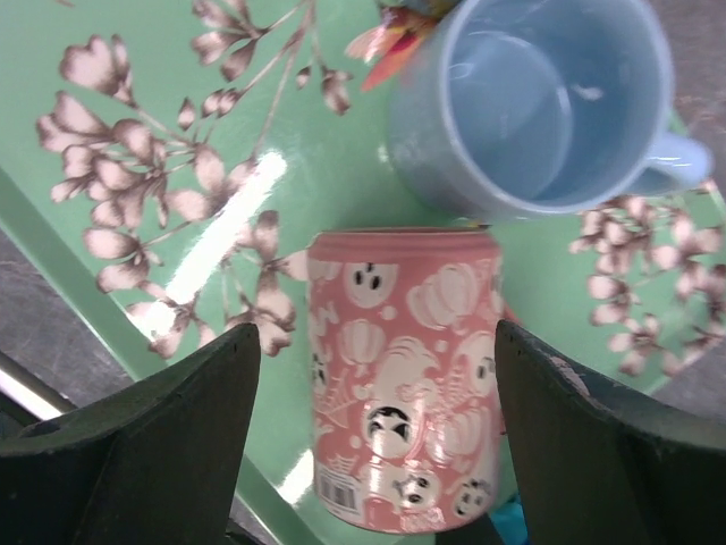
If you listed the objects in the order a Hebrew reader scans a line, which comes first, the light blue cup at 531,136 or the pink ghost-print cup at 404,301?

The light blue cup

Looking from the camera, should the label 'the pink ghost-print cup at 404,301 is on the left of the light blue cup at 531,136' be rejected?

No

